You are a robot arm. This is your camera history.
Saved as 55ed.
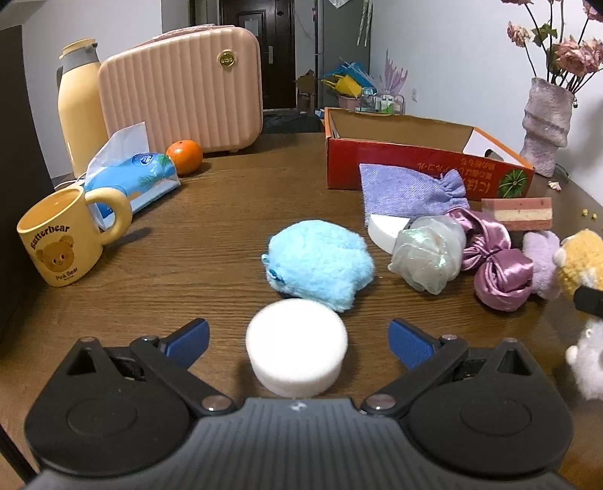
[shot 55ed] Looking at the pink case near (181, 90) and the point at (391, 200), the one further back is the pink case near (181, 90).
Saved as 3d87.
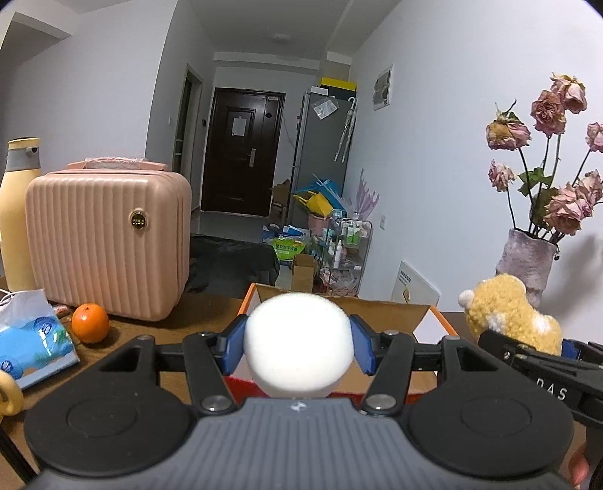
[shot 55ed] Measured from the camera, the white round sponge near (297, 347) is 15.3 centimeters away.
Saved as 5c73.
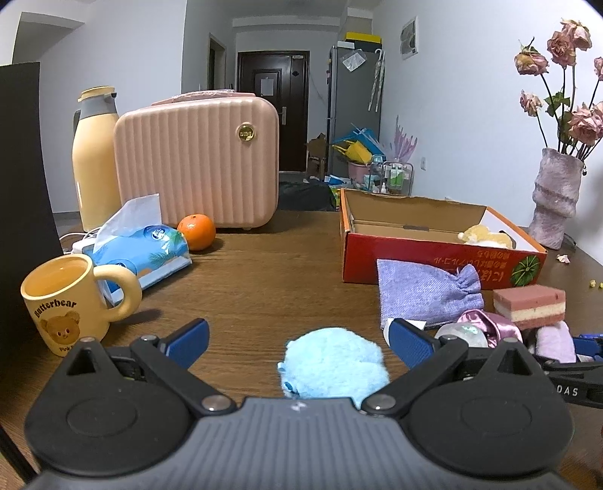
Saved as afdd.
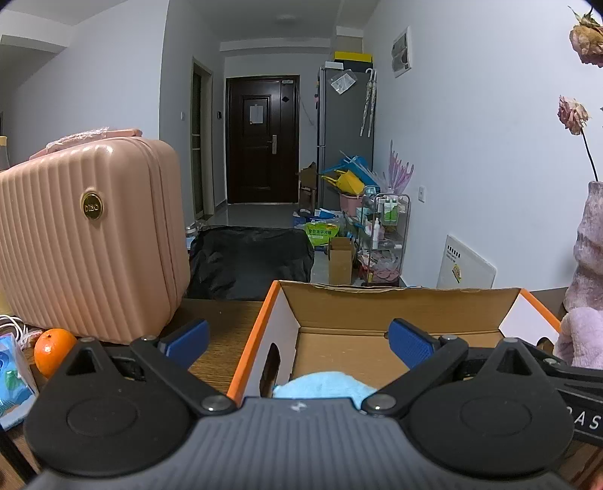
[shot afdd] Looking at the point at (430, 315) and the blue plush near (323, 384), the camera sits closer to the blue plush near (323, 384).
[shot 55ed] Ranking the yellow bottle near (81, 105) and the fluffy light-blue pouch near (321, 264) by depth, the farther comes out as the yellow bottle.
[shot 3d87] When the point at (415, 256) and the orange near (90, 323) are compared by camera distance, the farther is the point at (415, 256).
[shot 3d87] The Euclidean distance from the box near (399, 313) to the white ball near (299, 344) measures 40.6 centimeters.
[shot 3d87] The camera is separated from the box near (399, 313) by 47.9 centimeters.
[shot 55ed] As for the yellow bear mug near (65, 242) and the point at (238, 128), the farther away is the point at (238, 128).
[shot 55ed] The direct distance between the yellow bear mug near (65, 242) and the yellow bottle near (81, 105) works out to 37.9 centimeters.
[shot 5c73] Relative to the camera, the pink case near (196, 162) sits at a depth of 43.4 centimeters.
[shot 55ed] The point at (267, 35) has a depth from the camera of 348.3 centimeters.
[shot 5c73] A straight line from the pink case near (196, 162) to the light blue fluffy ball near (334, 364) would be 38.6 centimeters long.
